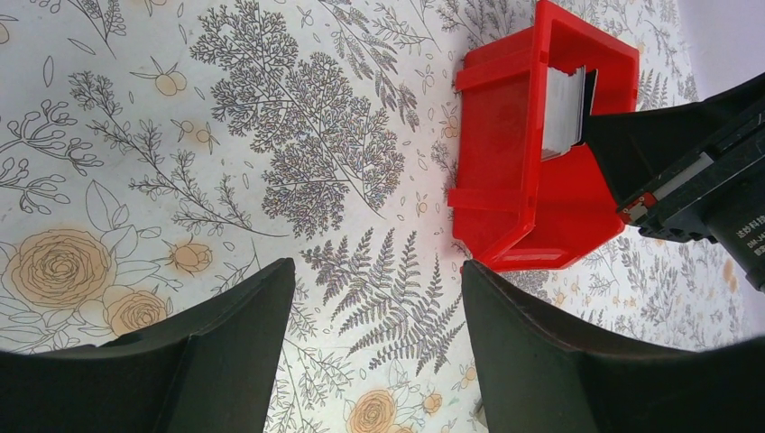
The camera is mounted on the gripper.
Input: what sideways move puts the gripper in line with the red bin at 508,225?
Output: Right 8.5 cm.
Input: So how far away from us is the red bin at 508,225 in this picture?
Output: ~25.9 cm.
